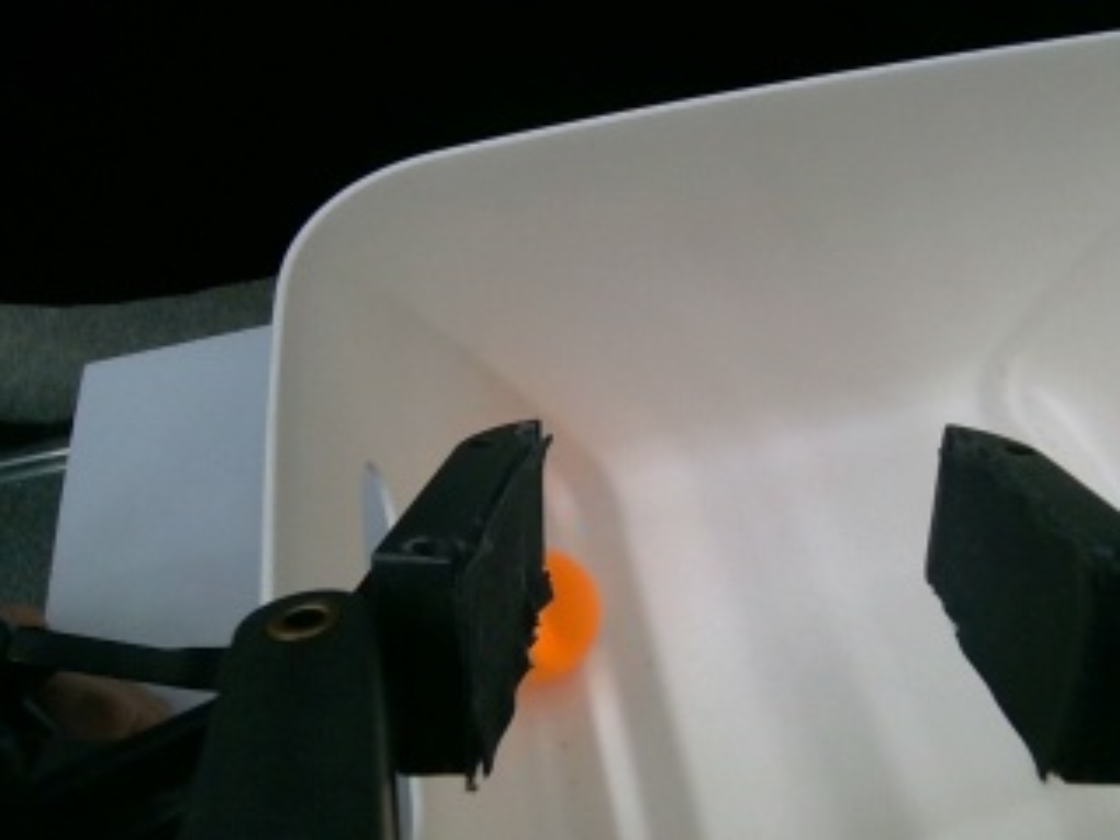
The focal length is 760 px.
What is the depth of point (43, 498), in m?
1.06
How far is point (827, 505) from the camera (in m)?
0.28
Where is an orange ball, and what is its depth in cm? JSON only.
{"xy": [575, 610], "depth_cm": 25.2}
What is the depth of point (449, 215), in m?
0.18
